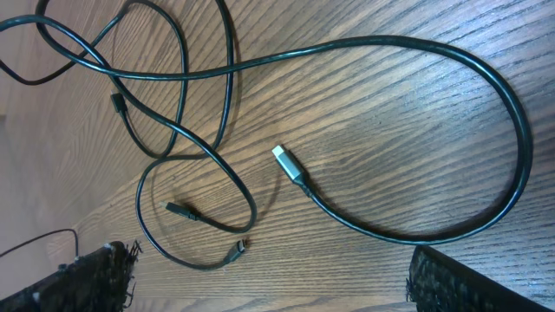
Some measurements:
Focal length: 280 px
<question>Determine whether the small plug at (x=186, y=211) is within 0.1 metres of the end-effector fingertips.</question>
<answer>no</answer>
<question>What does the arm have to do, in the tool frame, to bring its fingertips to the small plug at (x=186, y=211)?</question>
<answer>0.092 metres left, 0.101 metres down, 0.164 metres forward</answer>
